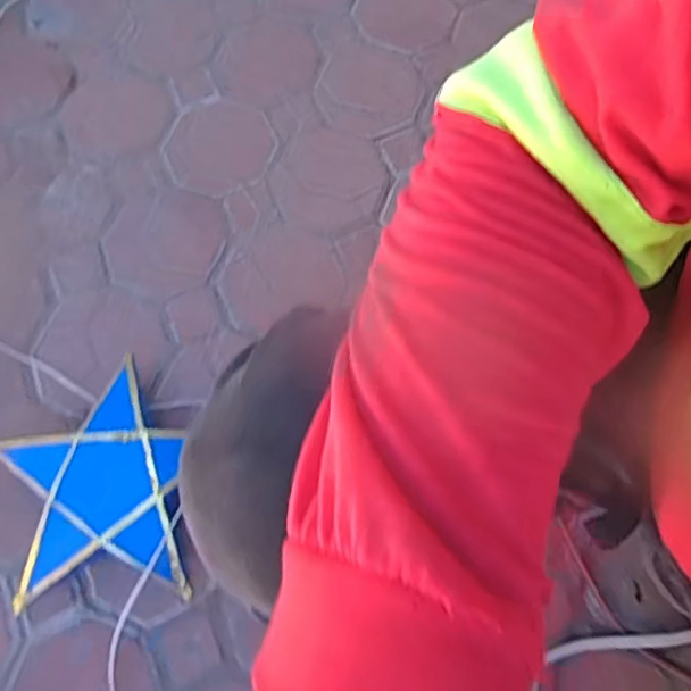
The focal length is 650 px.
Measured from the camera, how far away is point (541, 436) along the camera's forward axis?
205 millimetres

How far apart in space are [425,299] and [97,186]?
814 millimetres

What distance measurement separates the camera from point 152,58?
96.9 cm

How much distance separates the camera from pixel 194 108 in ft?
2.96

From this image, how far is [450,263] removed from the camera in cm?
21.9

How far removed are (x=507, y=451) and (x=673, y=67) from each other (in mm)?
123

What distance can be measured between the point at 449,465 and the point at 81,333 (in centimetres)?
72.3

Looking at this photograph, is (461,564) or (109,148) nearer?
(461,564)

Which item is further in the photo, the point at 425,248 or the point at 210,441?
the point at 210,441

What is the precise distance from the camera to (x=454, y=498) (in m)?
0.18

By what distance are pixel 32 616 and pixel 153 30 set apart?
0.81 metres

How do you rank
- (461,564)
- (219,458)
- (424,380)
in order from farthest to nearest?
(219,458), (424,380), (461,564)

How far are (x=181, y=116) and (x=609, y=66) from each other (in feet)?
2.67

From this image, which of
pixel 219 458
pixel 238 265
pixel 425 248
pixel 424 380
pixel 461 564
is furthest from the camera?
pixel 238 265

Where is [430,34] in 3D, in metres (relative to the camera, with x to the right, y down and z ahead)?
(0.133, -0.483, 0.948)

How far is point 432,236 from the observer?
0.745ft

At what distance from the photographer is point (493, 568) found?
0.581ft

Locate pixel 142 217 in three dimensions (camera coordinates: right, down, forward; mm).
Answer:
(-280, -181, 894)

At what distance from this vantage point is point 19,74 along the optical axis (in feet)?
3.06

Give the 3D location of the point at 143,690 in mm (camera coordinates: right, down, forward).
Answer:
(-200, 334, 721)

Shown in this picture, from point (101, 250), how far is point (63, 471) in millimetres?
314

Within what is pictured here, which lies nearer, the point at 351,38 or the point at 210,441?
the point at 210,441

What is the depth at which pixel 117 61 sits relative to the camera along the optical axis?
95.2cm
